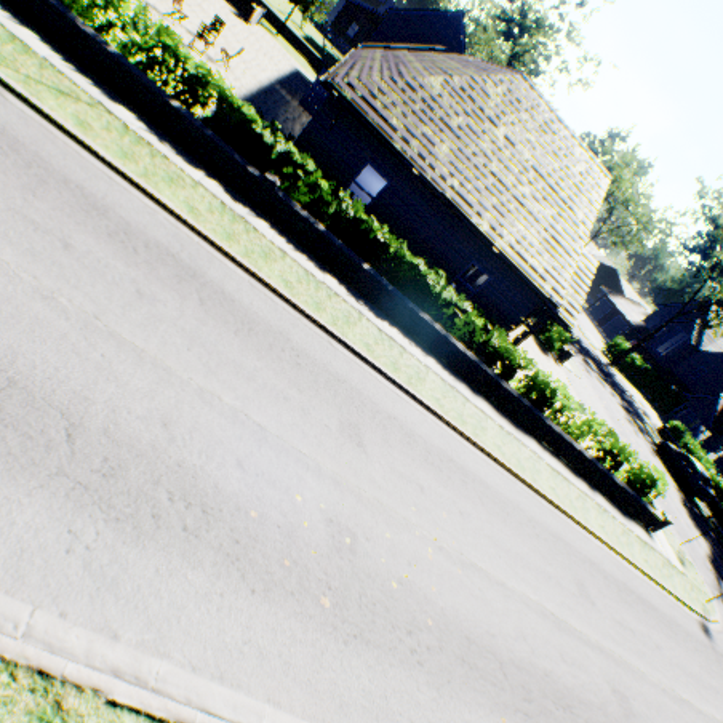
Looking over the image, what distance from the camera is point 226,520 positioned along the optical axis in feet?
22.4

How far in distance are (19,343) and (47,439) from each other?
4.75ft

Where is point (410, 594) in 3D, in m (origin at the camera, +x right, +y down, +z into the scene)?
(0.82, 3.91, 8.41)

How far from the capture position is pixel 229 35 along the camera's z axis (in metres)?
27.3

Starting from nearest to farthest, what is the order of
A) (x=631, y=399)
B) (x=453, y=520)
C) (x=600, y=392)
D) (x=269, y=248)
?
(x=453, y=520) → (x=269, y=248) → (x=600, y=392) → (x=631, y=399)

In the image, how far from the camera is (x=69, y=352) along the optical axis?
6869 mm

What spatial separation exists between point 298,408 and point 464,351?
861 centimetres

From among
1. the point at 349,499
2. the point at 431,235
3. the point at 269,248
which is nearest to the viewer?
the point at 349,499

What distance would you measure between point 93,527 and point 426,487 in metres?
7.11

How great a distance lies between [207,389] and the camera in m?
8.28

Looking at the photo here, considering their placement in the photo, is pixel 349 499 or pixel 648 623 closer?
pixel 349 499

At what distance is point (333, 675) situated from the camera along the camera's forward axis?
20.9 feet

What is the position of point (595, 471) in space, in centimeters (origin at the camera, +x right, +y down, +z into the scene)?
(894, 422, 1950)

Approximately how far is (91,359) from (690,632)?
64.8ft

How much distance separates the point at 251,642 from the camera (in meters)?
5.92

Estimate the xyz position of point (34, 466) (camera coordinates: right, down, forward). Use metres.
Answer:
(-3.60, 1.16, 5.53)

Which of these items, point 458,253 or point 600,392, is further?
point 600,392

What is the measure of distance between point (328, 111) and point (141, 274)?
380 inches

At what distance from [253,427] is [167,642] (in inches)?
145

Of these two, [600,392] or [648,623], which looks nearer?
[648,623]

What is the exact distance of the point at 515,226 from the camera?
60.5ft

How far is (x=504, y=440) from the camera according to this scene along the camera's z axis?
633 inches

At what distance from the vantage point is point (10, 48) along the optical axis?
35.5 feet
